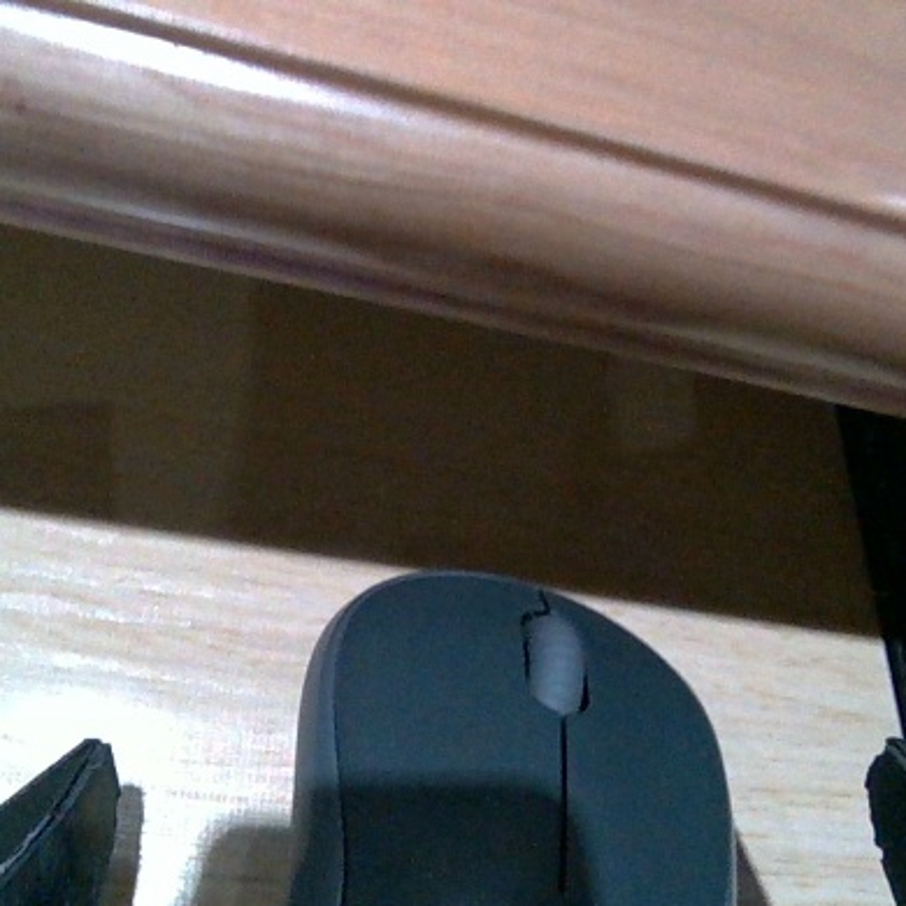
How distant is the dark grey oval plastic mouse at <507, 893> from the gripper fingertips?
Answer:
12 millimetres
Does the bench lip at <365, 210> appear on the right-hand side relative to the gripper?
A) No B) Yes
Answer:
A
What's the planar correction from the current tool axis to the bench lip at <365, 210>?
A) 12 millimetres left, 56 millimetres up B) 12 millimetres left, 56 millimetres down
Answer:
A
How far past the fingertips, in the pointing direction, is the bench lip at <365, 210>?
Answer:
12 millimetres
